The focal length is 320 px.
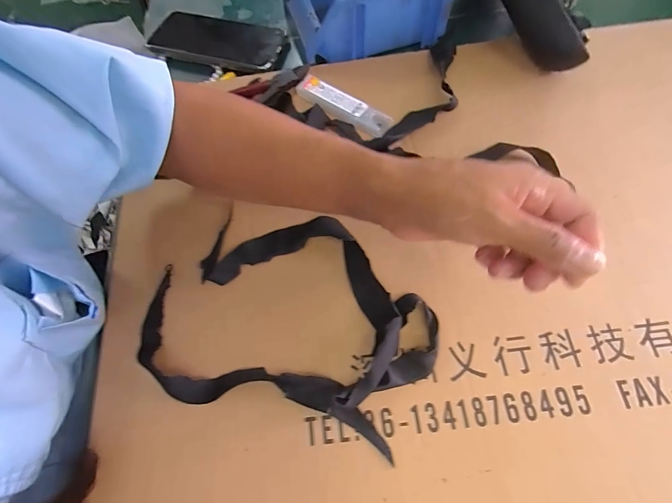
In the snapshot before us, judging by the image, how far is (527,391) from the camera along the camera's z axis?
0.24m

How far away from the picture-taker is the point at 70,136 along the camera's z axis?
0.18 metres

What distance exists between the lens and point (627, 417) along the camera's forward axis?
230mm

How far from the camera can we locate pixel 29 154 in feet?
0.55

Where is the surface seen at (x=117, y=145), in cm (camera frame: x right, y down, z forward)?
(-13.8, -6.7, 20.0)

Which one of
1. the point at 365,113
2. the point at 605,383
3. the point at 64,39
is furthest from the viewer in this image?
the point at 365,113

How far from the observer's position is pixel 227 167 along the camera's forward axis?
0.786 feet

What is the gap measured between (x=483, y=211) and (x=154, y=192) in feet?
0.98

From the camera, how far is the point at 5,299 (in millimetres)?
187

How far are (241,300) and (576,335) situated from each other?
0.28 metres

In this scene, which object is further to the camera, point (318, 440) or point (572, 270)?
point (318, 440)

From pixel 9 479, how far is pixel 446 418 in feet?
0.91

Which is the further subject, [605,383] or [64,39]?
[605,383]

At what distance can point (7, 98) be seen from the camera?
153mm

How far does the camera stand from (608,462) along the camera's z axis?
0.732ft

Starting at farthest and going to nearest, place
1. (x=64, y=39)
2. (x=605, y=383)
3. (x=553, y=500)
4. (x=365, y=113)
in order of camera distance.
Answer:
(x=365, y=113), (x=605, y=383), (x=553, y=500), (x=64, y=39)

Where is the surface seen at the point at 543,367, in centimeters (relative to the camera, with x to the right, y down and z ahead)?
(16.0, 9.0, 24.3)

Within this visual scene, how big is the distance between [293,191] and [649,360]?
301 mm

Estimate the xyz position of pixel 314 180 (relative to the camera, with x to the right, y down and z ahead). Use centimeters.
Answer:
(-1.4, -4.9, 21.4)

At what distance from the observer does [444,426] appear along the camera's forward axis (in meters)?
0.23

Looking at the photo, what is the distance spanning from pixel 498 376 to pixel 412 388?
0.07m

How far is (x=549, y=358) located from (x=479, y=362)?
0.178 feet

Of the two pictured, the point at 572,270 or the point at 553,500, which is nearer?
the point at 572,270
